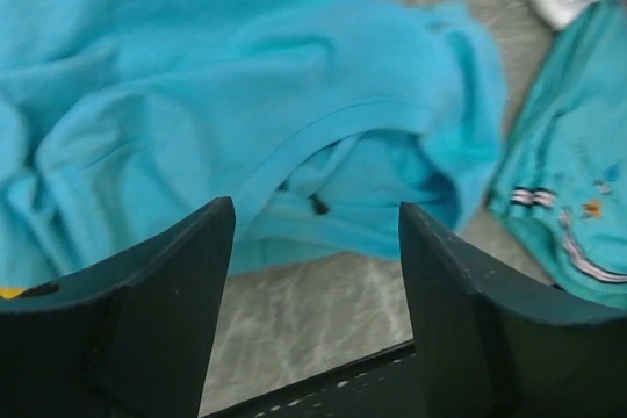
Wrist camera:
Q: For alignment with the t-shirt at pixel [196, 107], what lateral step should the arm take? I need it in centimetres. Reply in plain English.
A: Seen from the wrist camera, the t-shirt at pixel [196, 107] is offset from the fingertips by 6.8 cm to the left.
